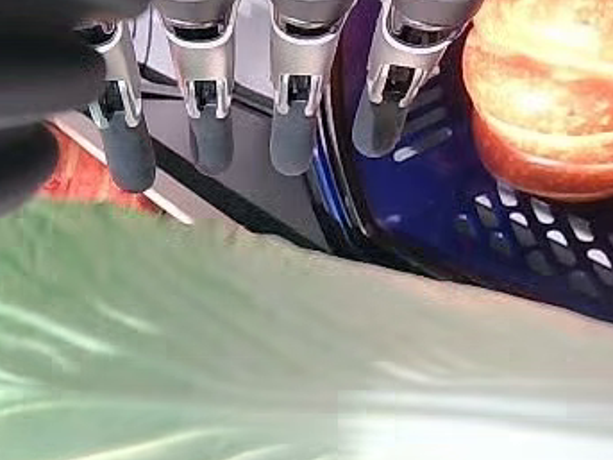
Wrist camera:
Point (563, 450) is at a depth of 13.4 cm.
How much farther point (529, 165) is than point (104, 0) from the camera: 30.1 cm.
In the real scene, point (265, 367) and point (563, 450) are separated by 7.2 cm, point to point.
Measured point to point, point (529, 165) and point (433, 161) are 8.5 cm apart.
